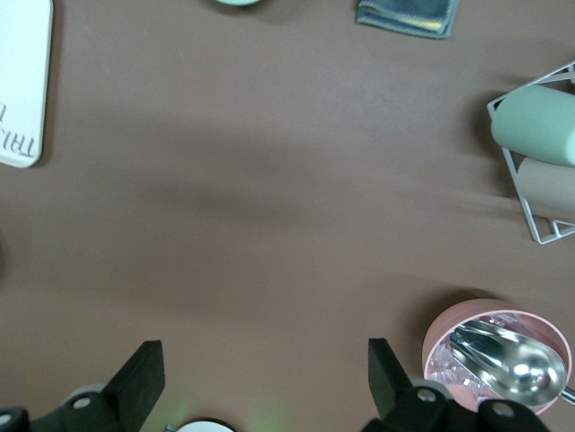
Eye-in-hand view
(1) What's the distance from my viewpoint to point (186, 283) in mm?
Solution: 575 mm.
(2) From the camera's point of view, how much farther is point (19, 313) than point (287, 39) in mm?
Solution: 148 mm.
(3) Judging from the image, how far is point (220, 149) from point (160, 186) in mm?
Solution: 112 mm.
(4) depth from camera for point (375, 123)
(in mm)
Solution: 487 mm.
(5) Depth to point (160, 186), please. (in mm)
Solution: 533 mm.
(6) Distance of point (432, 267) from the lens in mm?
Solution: 541 mm.
